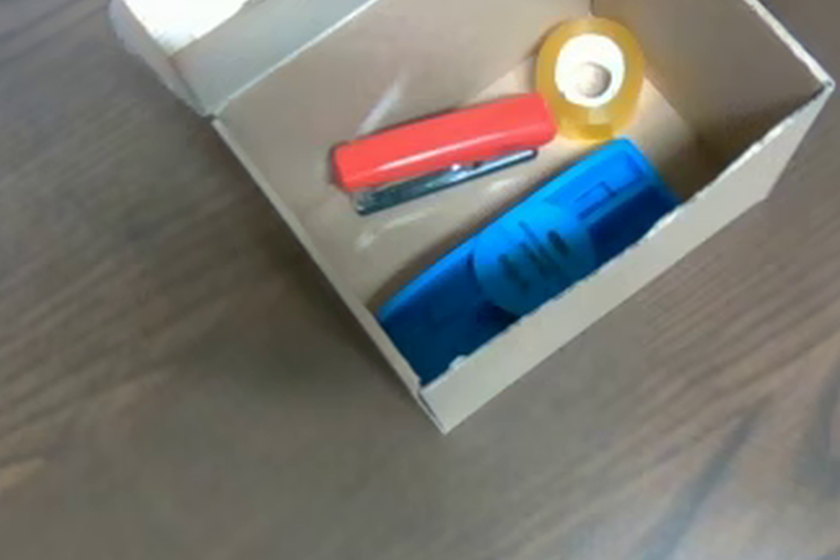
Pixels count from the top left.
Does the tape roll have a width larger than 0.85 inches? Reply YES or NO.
YES.

